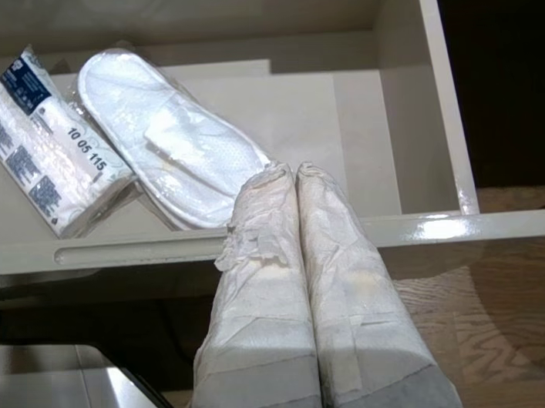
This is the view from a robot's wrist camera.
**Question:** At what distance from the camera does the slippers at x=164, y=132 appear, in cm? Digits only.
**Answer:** 50.6

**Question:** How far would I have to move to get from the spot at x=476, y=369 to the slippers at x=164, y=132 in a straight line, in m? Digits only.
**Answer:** 0.714

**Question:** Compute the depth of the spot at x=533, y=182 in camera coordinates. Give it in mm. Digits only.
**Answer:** 981

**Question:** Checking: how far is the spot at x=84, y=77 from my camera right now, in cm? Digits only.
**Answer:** 52.9

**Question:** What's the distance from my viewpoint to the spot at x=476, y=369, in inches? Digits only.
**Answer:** 35.2

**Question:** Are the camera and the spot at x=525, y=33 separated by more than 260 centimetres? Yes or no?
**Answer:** No.

